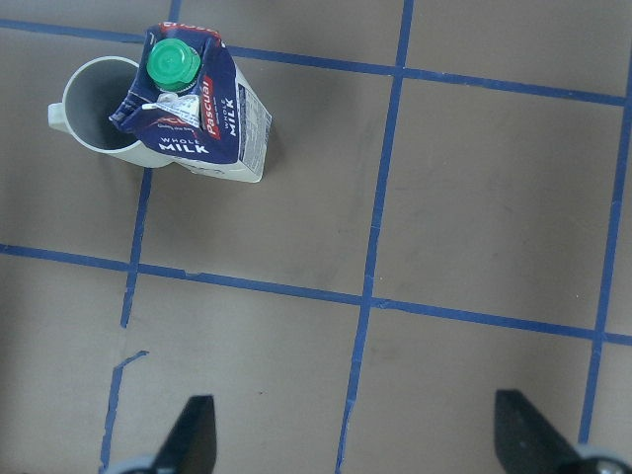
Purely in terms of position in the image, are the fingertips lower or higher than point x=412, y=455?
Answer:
higher
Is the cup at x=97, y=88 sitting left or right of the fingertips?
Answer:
left
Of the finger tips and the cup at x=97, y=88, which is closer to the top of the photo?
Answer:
the cup at x=97, y=88
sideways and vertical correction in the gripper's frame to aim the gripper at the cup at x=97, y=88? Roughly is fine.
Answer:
left by 21 centimeters, then up by 16 centimeters
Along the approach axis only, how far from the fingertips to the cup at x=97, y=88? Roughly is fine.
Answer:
27 centimeters
